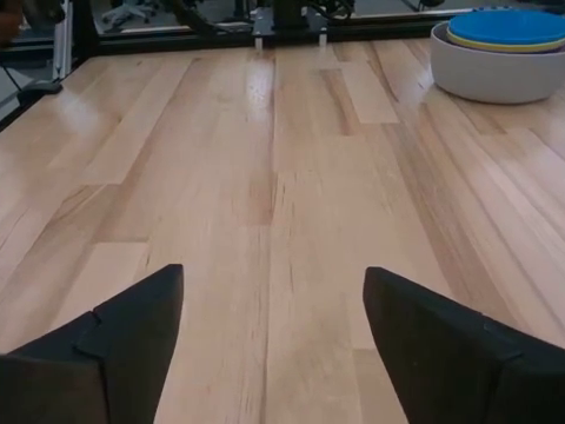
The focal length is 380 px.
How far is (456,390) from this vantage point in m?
0.071

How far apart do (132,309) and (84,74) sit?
62.3 cm

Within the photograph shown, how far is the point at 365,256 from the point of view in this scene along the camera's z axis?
0.920ft

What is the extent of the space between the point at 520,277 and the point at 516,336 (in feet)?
0.753

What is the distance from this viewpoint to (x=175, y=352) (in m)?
0.220

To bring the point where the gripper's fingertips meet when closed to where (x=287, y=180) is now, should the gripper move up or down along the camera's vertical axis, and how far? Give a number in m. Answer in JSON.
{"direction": "up", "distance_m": 0.047}

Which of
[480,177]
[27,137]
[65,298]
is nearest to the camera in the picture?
[65,298]

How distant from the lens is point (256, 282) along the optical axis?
26.1cm

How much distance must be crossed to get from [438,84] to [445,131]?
0.355ft

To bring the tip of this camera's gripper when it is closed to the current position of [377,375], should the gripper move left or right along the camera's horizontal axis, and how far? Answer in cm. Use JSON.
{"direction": "right", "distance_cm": 5.2}

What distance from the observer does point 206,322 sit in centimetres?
23.6

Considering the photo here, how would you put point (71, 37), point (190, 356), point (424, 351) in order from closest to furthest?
point (424, 351), point (190, 356), point (71, 37)

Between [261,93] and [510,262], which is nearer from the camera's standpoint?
[510,262]

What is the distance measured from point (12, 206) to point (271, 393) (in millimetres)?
281

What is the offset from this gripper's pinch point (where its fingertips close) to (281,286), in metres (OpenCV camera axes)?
(-0.001, 0.031, 0.149)

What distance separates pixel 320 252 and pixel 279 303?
5.4cm

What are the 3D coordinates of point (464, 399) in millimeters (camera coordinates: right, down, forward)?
(31, 33, 69)

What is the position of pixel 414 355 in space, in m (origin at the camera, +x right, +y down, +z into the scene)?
(0.028, 0.030, 0.083)

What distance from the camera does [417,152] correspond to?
15.14 inches

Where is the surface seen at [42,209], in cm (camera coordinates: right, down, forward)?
(-21.1, -0.3, 31.5)

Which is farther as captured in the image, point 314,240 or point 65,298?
point 314,240

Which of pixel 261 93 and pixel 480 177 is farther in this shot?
pixel 261 93

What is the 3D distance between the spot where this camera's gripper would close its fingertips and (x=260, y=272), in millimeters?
160

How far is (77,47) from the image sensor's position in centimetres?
62.3

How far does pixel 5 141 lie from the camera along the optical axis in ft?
1.348

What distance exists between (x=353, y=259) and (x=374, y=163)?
0.418 ft

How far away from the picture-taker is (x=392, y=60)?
57.6cm
